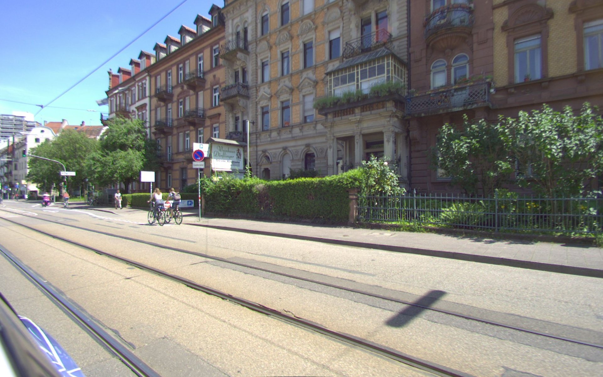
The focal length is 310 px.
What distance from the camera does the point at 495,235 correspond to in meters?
9.00

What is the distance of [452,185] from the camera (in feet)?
51.3

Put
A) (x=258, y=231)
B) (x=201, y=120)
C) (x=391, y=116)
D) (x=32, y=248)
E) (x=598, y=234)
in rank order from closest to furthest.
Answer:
(x=598, y=234)
(x=32, y=248)
(x=258, y=231)
(x=391, y=116)
(x=201, y=120)

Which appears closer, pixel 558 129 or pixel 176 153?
pixel 558 129

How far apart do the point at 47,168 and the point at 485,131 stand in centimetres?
6531

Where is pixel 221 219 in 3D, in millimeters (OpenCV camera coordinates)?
(-3765, 1551, 15608)

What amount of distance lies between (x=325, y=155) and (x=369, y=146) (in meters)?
3.25

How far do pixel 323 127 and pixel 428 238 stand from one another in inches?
508

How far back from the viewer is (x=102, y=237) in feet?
32.6

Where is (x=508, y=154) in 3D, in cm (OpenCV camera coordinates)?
(746, -114, 1105)

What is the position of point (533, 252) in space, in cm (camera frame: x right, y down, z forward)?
(522, 139, 691)

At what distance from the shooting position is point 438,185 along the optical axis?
16.1 m

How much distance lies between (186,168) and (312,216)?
870 inches

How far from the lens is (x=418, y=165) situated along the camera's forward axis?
54.2ft

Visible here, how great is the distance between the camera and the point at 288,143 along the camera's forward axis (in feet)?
74.7

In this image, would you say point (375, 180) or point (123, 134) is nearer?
point (375, 180)

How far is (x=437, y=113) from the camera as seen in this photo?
51.7 ft

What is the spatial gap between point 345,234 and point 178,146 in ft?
91.3

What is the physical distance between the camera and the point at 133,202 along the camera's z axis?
2767cm

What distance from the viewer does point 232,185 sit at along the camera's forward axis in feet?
56.3

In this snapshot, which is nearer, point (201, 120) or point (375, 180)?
point (375, 180)

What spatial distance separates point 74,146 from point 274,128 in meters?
50.1

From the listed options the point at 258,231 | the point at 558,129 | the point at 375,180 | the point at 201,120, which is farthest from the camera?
the point at 201,120
